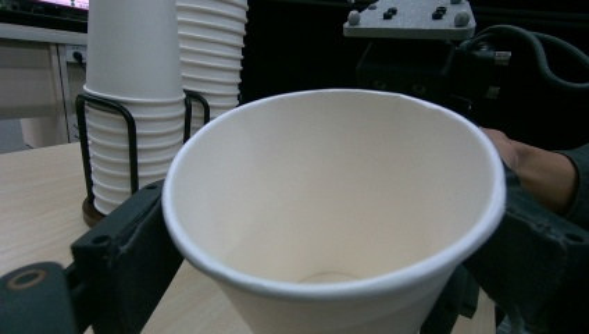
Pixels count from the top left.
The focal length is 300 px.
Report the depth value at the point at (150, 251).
73 mm
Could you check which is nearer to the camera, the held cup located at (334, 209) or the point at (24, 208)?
the held cup located at (334, 209)
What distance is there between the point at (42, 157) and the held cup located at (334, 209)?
471 mm
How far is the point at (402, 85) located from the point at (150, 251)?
131 mm
